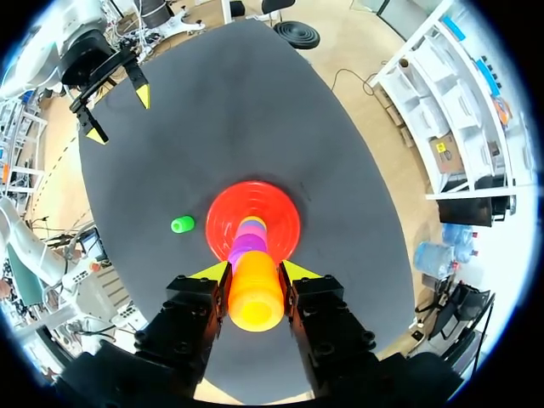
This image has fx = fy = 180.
> Where along the depth axis is pixel <179, 330>, counting from the camera?
Depth: 5.1 cm.
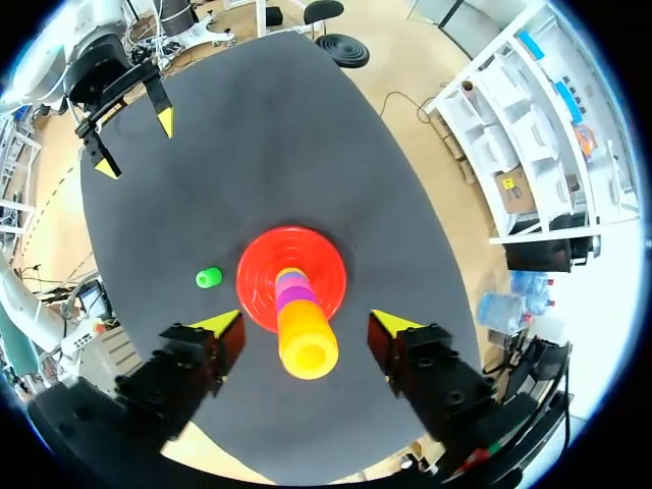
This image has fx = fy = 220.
> Where along the depth axis is pixel <378, 68>, counting from the camera?
Depth: 120.4 cm.
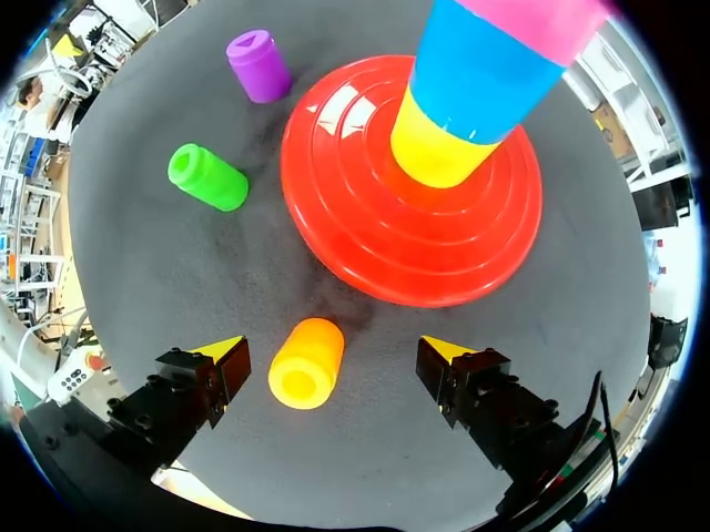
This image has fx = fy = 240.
> Where along the depth axis is the orange cylinder at <307, 361>, counting from the camera?
Depth: 8.1 cm.
